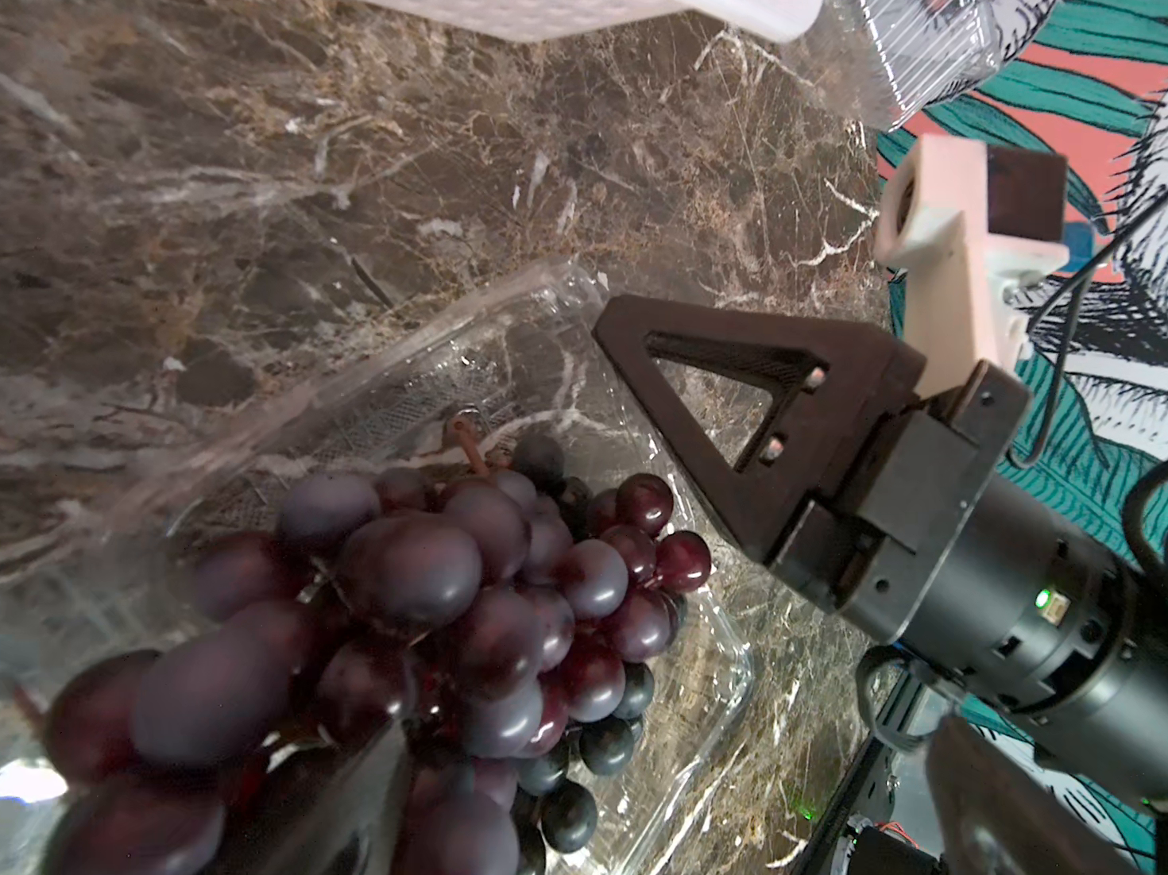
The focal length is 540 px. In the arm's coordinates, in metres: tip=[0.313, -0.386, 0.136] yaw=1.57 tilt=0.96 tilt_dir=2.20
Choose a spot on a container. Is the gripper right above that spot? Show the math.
Container: at (508, 355)
Where the gripper would land: (536, 688)
Error right in the image ≈ 0.042 m, after correcting for the viewing angle (in raw pixels, the point is left of the landing spot)
Error up in the image ≈ 0.086 m
Image right, in the arm's axes = (cos(yaw), sin(yaw)) = (cos(1.57), sin(1.57)) = (0.001, 1.000)
Image up, in the arm's axes = (-sin(yaw), cos(yaw)) = (-1.000, 0.001)
Move = error right × image right + error up × image up = 0.042 × (0.001, 1.000) + 0.086 × (-1.000, 0.001) = (-0.086, 0.042) m
New position = tip + move = (0.313, -0.386) + (-0.086, 0.042) = (0.227, -0.344) m
Length of the move = √((-0.086)² + 0.042²) = 0.096 m
Lined up (within 0.02 m)? 0.096 ≥ 0.02, so no
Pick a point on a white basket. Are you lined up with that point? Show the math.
White basket: at (772, 14)
Where the gripper would land: (536, 688)
Error right in the image ≈ 0.053 m
Error up in the image ≈ 0.160 m
Image right, in the arm's axes = (cos(yaw), sin(yaw)) = (cos(1.57), sin(1.57)) = (0.001, 1.000)
Image up, in the arm's axes = (-sin(yaw), cos(yaw)) = (-1.000, 0.001)
Move = error right × image right + error up × image up = 0.053 × (0.001, 1.000) + 0.160 × (-1.000, 0.001) = (-0.160, 0.053) m
New position = tip + move = (0.313, -0.386) + (-0.160, 0.053) = (0.153, -0.333) m
Length of the move = √((-0.160)² + 0.053²) = 0.169 m
Lined up (within 0.02 m)? 0.169 ≥ 0.02, so no
